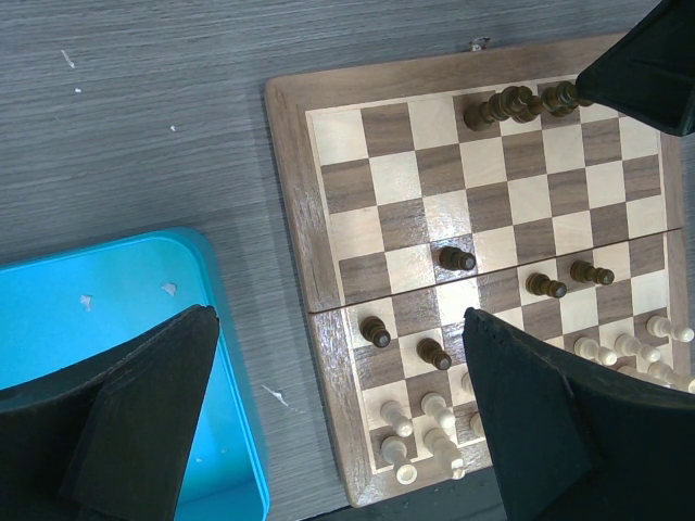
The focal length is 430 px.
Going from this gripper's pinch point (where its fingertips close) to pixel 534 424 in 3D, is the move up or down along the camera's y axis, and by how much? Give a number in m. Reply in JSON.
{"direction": "down", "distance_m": 0.018}

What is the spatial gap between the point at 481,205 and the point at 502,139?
45 mm

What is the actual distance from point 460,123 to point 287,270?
0.485 feet

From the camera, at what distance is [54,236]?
0.254 meters

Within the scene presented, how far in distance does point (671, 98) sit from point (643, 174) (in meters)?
0.120

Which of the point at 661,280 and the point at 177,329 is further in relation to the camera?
the point at 661,280

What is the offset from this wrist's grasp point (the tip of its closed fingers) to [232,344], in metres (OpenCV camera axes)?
(-0.067, 0.032, 0.111)

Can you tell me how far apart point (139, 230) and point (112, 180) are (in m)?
0.033

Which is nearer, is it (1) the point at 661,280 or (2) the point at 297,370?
(2) the point at 297,370

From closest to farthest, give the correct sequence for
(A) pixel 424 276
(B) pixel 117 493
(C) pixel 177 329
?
(B) pixel 117 493
(C) pixel 177 329
(A) pixel 424 276

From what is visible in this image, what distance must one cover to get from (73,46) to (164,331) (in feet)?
0.735

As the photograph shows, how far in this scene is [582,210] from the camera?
29.7 cm

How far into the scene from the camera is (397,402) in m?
0.286

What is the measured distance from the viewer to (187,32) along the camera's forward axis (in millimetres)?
255

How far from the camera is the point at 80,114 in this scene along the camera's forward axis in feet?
0.816

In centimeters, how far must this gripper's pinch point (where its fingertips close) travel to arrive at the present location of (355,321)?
12.5

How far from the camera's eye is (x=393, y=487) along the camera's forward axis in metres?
0.295

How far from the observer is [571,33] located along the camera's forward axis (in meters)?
0.307

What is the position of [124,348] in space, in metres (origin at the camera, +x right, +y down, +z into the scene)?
(-0.053, 0.020, 0.100)

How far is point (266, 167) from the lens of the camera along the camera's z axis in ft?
0.900

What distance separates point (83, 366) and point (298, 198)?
0.180 metres

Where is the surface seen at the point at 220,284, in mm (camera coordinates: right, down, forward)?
(-80, 14, 267)

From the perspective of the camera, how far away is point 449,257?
27.4 centimetres

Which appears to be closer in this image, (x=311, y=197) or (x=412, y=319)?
(x=311, y=197)

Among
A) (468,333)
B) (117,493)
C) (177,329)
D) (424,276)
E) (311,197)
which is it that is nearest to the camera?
(117,493)

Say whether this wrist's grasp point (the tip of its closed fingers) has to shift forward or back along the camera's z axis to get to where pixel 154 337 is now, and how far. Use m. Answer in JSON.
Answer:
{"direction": "back", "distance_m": 0.042}

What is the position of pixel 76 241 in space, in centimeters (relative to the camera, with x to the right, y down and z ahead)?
(-16.5, -1.3, 25.7)
